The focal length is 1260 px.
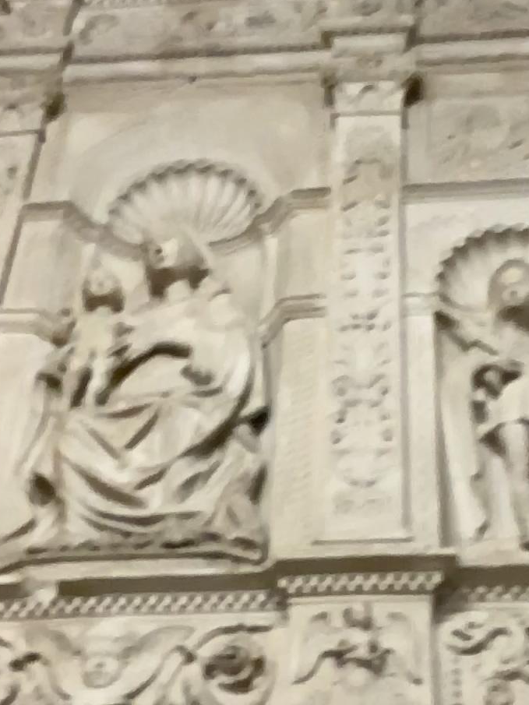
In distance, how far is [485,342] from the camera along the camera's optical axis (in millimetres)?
2306

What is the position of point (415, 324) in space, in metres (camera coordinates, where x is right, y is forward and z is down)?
(0.28, 2.33, -0.05)

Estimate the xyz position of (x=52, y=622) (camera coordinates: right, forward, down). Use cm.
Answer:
(-33, 197, 42)

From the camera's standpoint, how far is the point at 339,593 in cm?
192

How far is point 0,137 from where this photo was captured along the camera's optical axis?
2.88 m

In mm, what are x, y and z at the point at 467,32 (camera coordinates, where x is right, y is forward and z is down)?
(465, 2888, -731)

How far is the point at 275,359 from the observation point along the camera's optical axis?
2.33 metres

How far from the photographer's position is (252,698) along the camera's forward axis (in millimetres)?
1818

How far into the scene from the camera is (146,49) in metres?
2.98

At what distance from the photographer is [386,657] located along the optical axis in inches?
72.3

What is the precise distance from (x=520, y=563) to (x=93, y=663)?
2.19ft

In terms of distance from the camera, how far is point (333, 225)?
2.54 metres

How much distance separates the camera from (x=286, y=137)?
276 cm
